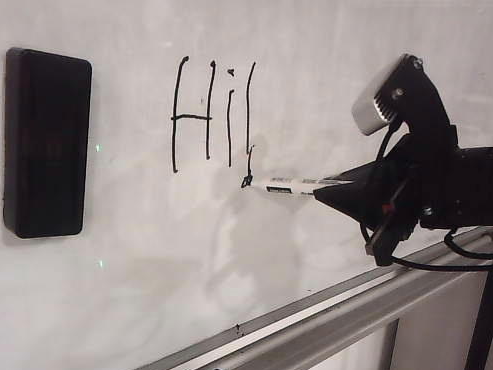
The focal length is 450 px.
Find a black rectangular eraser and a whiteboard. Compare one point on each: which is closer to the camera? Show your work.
Black rectangular eraser: pixel (47, 84), depth ≈ 29.9 cm
Whiteboard: pixel (7, 324), depth ≈ 35.9 cm
Depths: 29.9 < 35.9
Answer: black rectangular eraser
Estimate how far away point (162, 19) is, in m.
0.357
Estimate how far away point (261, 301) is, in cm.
56.2
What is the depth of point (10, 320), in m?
0.360
